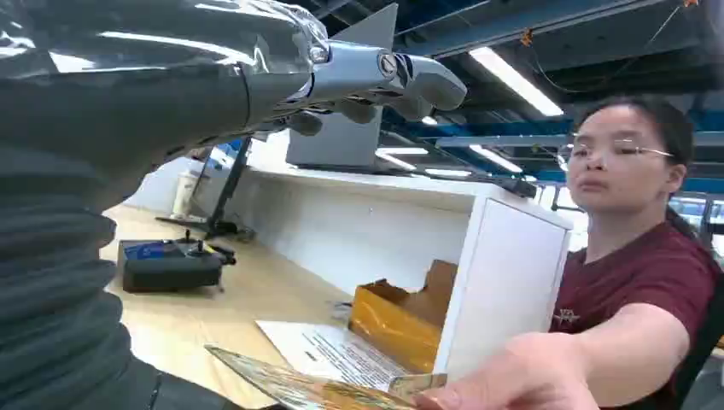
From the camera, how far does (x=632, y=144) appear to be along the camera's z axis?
55.6 centimetres

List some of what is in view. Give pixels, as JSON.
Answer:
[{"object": "card", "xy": [317, 394]}]

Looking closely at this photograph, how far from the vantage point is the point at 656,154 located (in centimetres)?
54.9

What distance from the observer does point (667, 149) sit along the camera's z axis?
1.805ft

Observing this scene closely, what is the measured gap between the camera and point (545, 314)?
520mm
